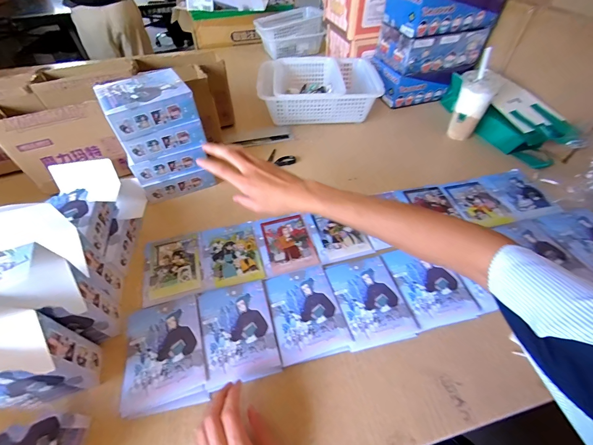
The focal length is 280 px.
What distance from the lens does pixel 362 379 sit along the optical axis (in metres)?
0.41

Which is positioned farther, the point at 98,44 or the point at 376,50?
the point at 98,44

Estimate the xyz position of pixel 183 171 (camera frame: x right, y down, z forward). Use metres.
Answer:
(-0.249, -0.112, 0.616)

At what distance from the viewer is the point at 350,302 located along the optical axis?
0.46m

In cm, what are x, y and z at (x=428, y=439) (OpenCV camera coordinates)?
(16.9, 27.8, 35.7)

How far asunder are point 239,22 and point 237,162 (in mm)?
1015

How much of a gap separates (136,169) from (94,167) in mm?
87

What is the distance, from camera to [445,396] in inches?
15.21

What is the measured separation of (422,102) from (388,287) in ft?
2.20

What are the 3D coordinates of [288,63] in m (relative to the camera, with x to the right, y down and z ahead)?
(-0.026, -0.496, 0.871)

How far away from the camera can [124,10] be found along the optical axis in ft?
4.90

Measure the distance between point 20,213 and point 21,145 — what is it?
309 millimetres

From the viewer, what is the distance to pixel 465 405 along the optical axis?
379mm

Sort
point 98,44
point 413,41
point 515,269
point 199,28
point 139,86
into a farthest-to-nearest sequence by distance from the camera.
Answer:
point 98,44, point 199,28, point 413,41, point 139,86, point 515,269

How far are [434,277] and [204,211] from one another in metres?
0.49

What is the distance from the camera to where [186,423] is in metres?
0.38

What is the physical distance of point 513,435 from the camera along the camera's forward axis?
0.43m

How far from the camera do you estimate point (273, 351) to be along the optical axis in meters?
0.41

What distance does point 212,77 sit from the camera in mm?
712

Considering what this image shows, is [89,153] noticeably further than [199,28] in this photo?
No

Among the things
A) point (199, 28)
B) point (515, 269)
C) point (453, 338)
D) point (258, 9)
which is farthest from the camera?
point (199, 28)

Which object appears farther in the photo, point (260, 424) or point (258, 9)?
point (258, 9)

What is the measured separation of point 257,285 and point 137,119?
36.3cm
